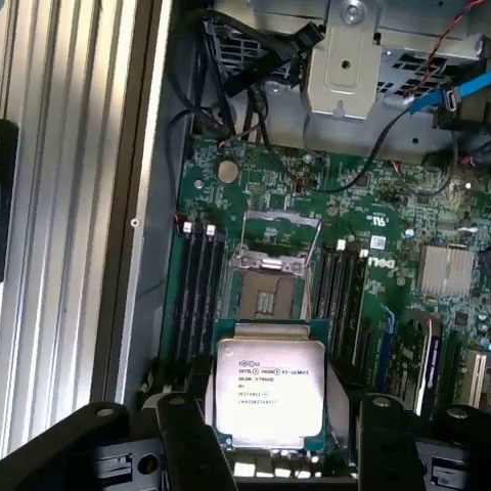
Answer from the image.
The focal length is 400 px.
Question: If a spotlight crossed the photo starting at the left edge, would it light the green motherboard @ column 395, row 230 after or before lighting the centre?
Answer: After.

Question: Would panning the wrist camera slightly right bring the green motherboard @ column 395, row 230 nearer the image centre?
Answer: Yes.

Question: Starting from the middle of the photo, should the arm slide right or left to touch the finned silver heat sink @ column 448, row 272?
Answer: Right.

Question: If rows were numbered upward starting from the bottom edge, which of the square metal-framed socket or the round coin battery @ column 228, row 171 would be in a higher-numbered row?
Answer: The round coin battery.

